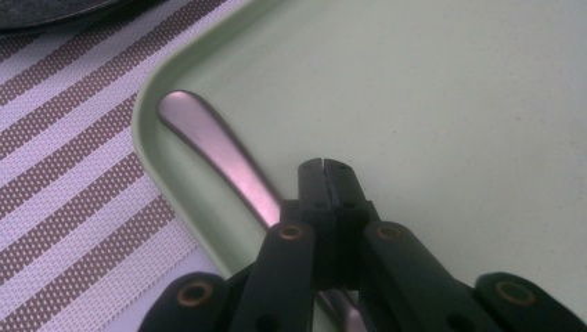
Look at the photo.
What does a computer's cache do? It keeps frequently used data close at hand so it can be fetched more quickly.
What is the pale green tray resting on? A striped woven mat
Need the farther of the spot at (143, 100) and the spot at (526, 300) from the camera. The spot at (143, 100) is farther.
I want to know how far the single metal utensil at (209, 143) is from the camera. It's about 118mm away.
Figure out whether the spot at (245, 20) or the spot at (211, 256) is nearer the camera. The spot at (211, 256), I think.
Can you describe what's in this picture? A black robot gripper hovers over a metal utensil lying in a pale green tray, with a striped mat to the left and the edge of something dark in the top left corner.
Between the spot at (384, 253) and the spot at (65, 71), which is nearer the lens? The closer one is the spot at (384, 253).
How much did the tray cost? Can't tell from the photo
